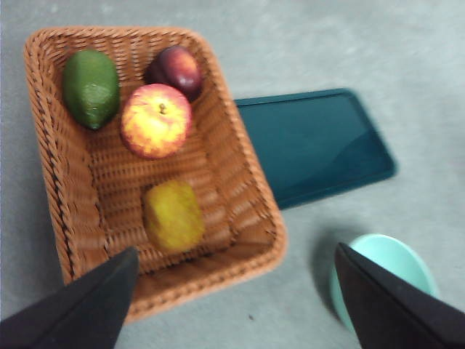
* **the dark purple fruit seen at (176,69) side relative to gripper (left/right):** Left.
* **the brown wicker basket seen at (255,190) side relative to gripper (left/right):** Right.
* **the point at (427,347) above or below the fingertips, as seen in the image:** Below.
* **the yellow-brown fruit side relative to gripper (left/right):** Left.
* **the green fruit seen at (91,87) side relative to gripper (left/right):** Left.
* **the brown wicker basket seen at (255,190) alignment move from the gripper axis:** 0.7 inches right; 2.6 inches down.
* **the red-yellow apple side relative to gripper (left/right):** Left.
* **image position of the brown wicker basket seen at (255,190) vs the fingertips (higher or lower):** Higher.
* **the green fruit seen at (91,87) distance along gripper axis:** 8.9 inches.
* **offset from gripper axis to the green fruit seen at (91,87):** 5.6 inches left; 1.5 inches up.
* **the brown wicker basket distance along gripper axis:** 8.3 inches.
